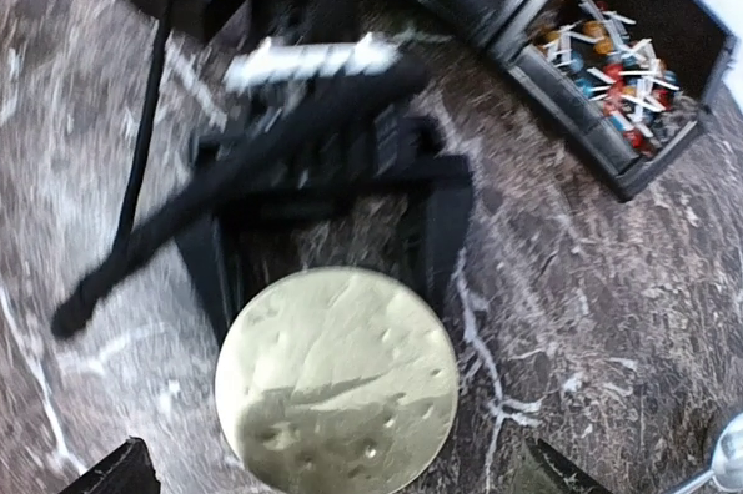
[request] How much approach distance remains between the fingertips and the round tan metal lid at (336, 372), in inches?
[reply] 1.8 in more.
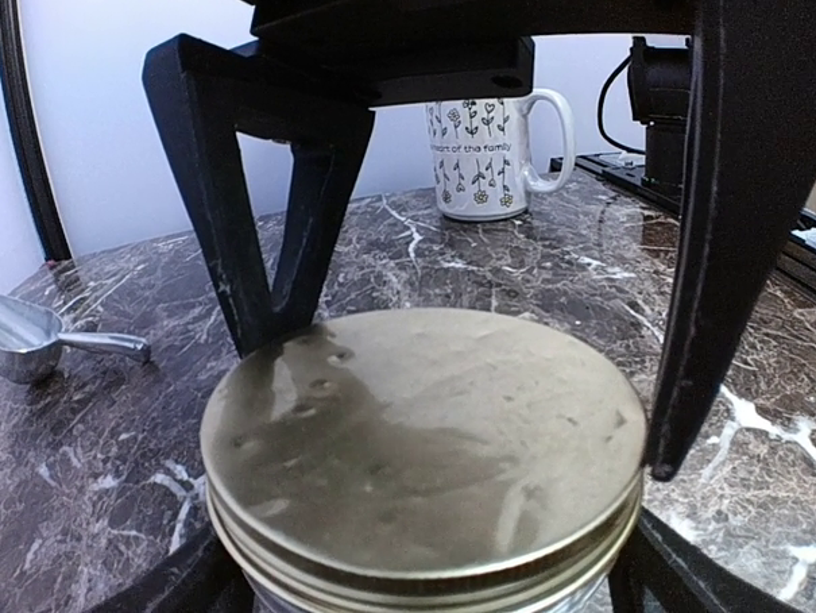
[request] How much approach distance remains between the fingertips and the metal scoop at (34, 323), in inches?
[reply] 5.8 in more.
